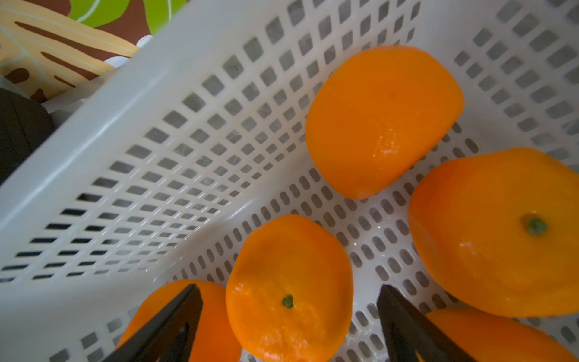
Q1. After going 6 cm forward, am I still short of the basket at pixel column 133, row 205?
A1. No

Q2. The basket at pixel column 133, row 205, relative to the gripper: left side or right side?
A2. Left

